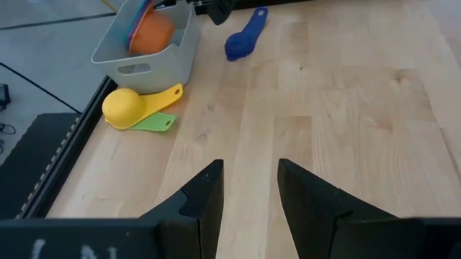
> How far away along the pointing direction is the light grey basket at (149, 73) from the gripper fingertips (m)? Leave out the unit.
0.292
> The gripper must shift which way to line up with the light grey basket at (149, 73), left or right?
left
